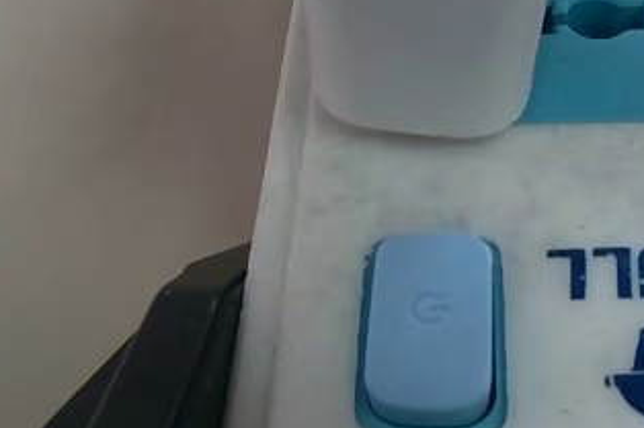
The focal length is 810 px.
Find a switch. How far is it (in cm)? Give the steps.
Position in the image: (429, 295)
Edge pixels: (365, 329), (496, 333)
Size in the image = sqrt((496 - 365)**2 + (333 - 329)**2) = 131 px
Real size ~ 1.2 cm
Distance = focal length * real size / size in the image = 810 * 1.2 / 131 = 7.4 cm
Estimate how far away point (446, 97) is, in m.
0.084
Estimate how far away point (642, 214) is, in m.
0.081
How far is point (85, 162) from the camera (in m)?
0.119
